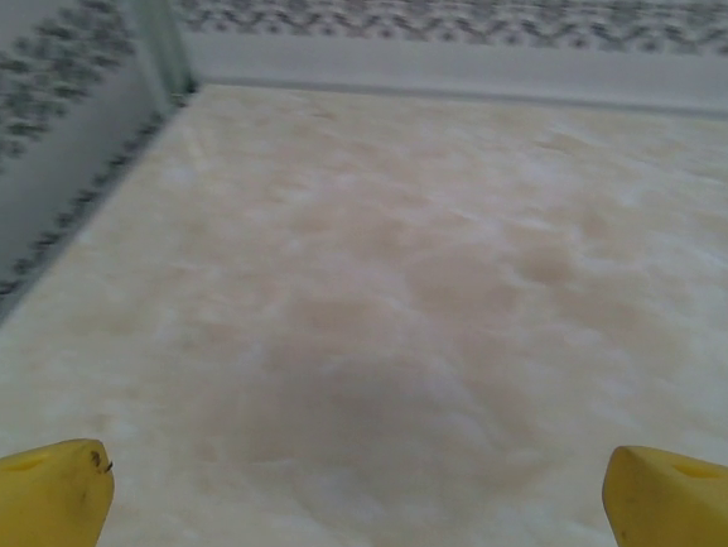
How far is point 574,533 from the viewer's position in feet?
0.75

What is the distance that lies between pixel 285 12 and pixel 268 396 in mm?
397

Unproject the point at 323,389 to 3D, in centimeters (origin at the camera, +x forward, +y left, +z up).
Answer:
(28.5, 2.3, -6.7)

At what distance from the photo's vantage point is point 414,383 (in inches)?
11.19

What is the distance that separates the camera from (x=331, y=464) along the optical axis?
0.837ft

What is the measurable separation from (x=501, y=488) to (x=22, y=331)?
0.32 meters

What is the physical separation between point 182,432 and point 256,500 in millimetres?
60

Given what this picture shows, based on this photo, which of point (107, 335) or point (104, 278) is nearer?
point (107, 335)

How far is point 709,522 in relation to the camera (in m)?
0.07

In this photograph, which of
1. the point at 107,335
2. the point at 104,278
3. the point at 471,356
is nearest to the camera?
the point at 471,356

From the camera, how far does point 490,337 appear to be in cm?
30.2

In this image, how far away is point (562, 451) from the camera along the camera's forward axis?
254 millimetres

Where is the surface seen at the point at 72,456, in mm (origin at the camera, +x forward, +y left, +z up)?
(83, 50, -31)

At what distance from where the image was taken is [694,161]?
40.3 cm

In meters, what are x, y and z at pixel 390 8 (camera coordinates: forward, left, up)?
(0.475, -0.025, 0.251)

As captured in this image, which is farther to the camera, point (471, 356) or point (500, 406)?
point (471, 356)

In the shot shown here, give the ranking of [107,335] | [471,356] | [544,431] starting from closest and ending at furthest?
[544,431], [471,356], [107,335]

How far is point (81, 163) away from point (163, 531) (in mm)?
367

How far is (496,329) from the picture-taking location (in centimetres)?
30.6

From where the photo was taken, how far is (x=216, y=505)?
244mm

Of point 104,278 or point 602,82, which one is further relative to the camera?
point 602,82

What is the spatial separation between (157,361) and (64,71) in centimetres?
30.3

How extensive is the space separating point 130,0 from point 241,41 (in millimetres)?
112
